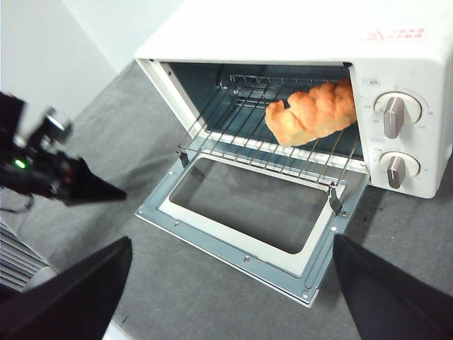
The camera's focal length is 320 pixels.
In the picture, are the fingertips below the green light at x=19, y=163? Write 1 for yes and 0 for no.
1
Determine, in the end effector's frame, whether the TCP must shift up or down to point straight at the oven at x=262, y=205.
down
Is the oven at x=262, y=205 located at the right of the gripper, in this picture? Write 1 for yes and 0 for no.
1
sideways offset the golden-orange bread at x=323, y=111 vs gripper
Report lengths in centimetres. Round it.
9 cm right
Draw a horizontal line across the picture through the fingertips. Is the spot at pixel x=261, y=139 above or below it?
above
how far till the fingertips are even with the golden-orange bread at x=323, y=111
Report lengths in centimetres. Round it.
23 cm
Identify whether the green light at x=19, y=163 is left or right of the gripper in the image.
left
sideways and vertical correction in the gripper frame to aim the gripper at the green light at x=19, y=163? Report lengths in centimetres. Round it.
27 cm left, 7 cm down
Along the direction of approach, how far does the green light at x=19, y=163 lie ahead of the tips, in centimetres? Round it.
27 cm
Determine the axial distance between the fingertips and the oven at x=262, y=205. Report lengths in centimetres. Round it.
30 cm
